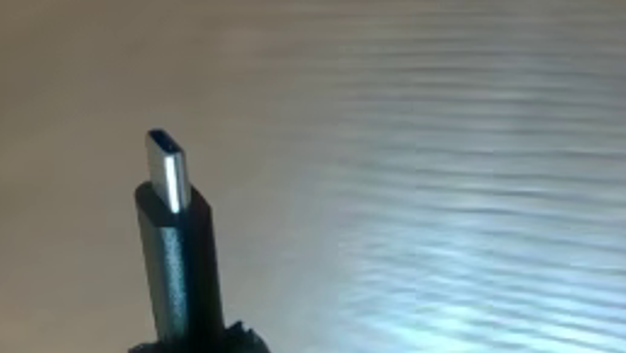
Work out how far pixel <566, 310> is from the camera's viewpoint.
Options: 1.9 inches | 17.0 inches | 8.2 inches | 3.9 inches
8.2 inches
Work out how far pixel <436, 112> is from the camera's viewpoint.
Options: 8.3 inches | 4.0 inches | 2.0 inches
8.3 inches
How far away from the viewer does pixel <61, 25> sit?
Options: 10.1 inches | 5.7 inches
10.1 inches
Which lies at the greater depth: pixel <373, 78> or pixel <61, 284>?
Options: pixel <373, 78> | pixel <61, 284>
pixel <61, 284>
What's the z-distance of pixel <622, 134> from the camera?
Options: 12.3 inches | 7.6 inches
7.6 inches
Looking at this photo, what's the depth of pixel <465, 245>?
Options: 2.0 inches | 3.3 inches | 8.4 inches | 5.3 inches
8.4 inches
